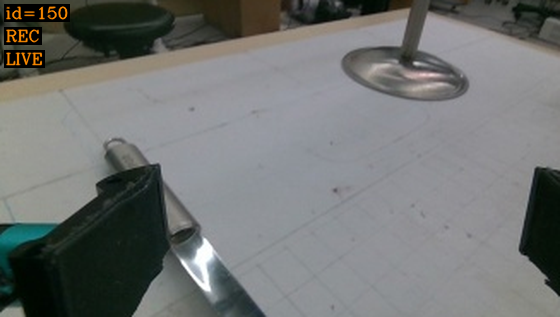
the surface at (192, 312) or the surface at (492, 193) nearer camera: The surface at (192, 312).
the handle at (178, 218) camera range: 20 centimeters.
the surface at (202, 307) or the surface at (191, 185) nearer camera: The surface at (202, 307).
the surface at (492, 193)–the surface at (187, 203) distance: 21 centimeters.
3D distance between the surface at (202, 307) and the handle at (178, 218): 5 centimeters.
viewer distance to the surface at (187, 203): 24 centimeters.
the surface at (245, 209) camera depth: 24 centimeters.
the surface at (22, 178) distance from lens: 25 centimeters.
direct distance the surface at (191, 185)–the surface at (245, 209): 4 centimeters.
